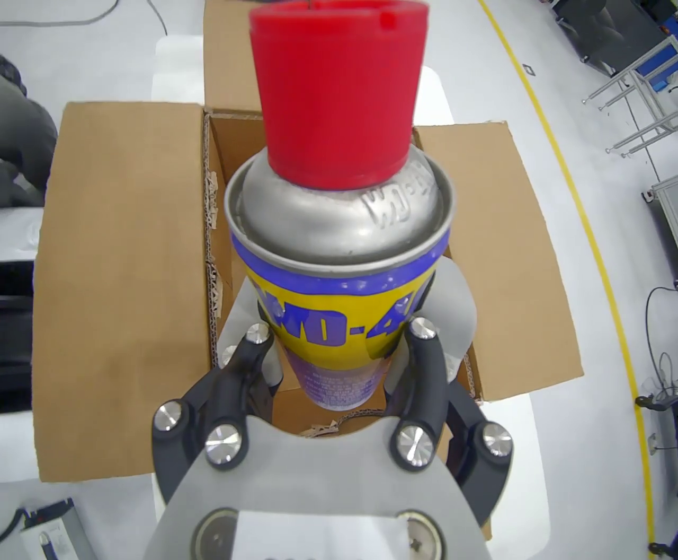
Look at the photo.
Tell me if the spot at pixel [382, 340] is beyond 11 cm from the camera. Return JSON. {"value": false}
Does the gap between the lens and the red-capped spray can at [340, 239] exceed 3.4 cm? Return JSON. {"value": true}
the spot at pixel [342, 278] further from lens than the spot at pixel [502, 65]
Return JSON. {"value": false}
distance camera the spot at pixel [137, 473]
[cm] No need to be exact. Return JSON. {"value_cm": 16}
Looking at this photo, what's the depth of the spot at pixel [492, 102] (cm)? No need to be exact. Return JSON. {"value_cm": 168}
